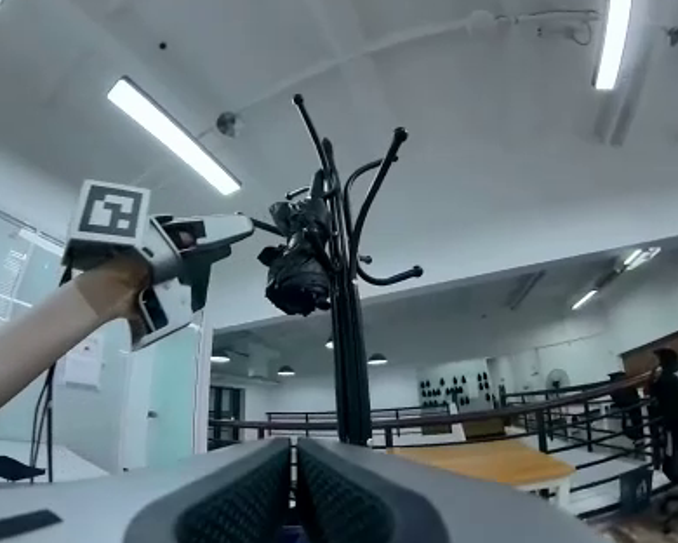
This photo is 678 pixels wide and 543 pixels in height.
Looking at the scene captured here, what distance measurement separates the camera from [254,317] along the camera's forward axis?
3097 mm

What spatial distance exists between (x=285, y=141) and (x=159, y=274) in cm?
297.3

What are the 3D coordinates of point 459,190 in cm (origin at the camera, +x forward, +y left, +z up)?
(303.6, -143.5, 96.2)

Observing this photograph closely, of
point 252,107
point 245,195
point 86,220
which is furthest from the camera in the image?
point 245,195

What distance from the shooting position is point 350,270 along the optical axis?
0.456 meters

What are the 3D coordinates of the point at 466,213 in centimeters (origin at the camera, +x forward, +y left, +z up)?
(285.6, -142.0, 65.6)

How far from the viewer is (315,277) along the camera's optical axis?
0.369 metres

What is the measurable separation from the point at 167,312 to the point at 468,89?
10.761 feet

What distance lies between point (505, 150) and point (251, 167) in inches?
120.31

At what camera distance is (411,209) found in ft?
10.251

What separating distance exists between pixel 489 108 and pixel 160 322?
11.461ft

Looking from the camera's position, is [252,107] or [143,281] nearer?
[143,281]

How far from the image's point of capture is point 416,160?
10.161 feet

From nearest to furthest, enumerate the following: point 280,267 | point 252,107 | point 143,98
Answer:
point 280,267, point 143,98, point 252,107

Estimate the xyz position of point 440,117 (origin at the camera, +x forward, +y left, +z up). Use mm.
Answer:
(2662, -1127, 1659)

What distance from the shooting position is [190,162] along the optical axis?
70.57 inches

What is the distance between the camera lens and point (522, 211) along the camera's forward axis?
2.661 meters

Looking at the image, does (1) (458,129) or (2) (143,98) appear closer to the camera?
(2) (143,98)

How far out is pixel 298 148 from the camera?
9.376ft

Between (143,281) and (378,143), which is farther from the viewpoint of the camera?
(378,143)

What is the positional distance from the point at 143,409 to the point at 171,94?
3461mm

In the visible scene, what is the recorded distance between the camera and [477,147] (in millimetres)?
2952

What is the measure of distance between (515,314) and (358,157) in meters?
5.844
